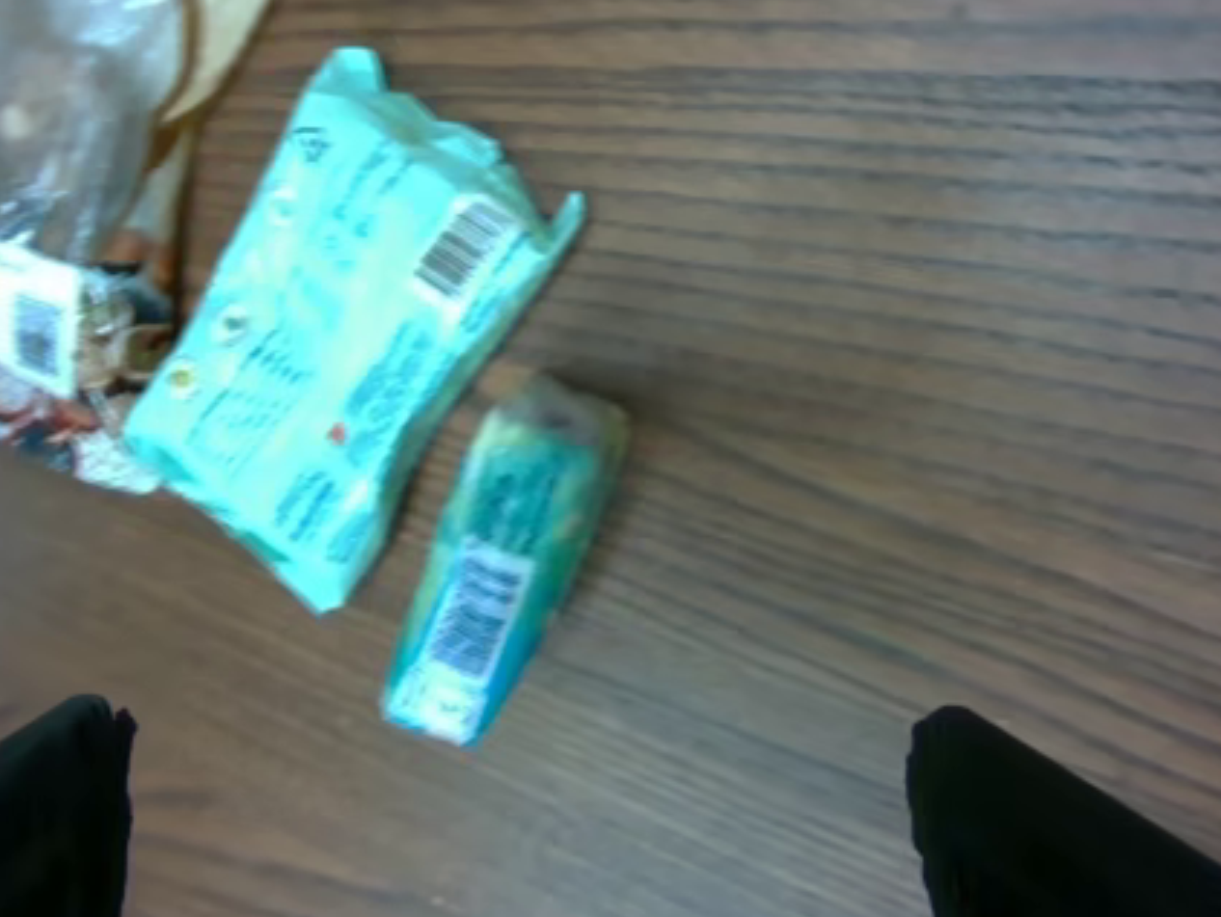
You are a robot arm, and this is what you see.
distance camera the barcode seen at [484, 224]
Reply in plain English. The barcode seen at [484, 224] is at a depth of 21.9 centimetres.
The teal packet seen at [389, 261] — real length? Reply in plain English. The length of the teal packet seen at [389, 261] is about 12.1 centimetres.
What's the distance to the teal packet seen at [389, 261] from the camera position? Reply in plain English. The depth of the teal packet seen at [389, 261] is 22.4 centimetres.
